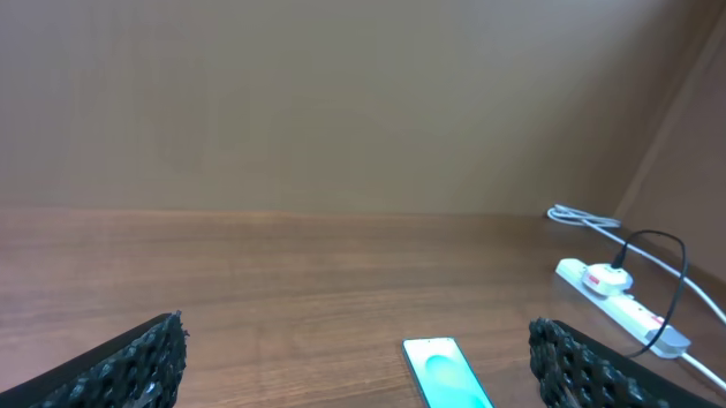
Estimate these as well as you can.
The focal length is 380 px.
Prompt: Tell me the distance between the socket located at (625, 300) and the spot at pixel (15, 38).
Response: around 92.3 cm

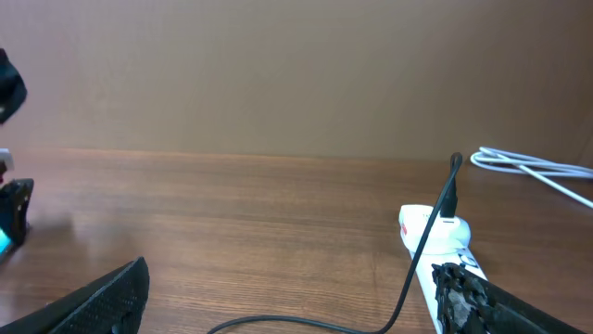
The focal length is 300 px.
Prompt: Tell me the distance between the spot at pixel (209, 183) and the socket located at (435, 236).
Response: around 37.2 cm

